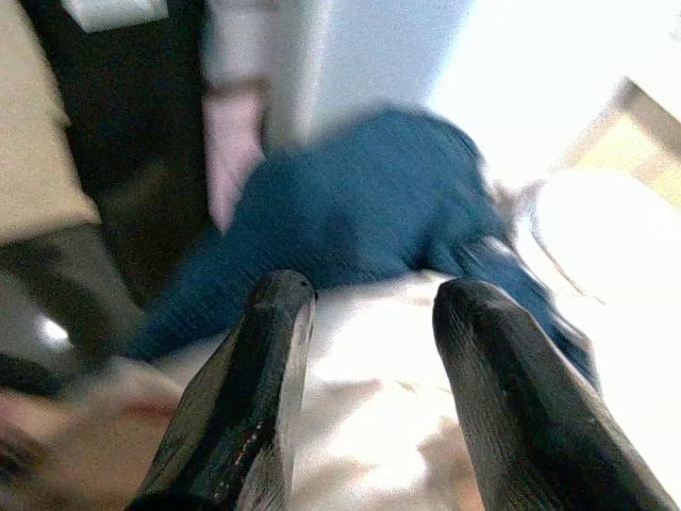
Determine whether the spot at pixel (643,262) or the spot at pixel (515,332) is closer to the camera. -> The spot at pixel (515,332)
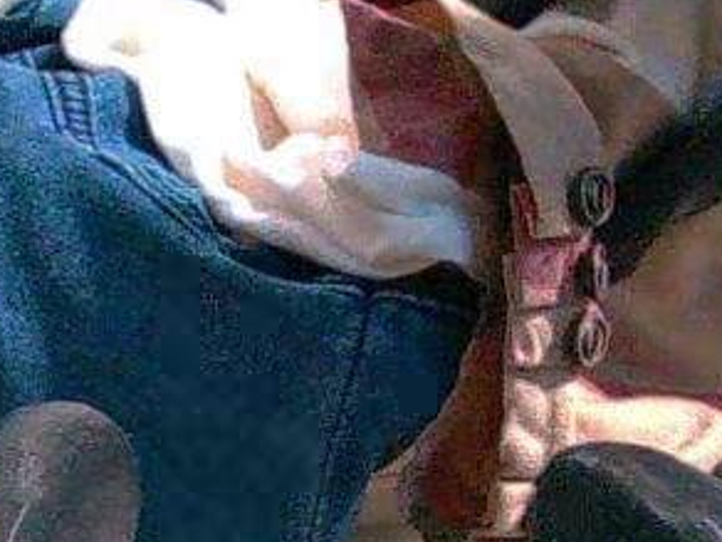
Determine whether the spot at pixel (658,285) or the spot at pixel (572,478) is closer to the camera. -> The spot at pixel (572,478)
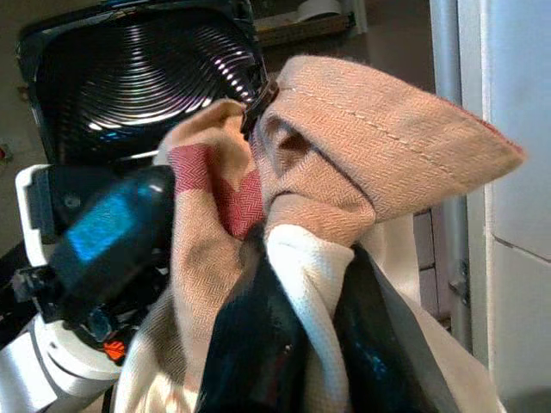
Determine whether the spot at pixel (208,225) or the tan herringbone cloth at (379,146) is closer to the camera. -> The tan herringbone cloth at (379,146)
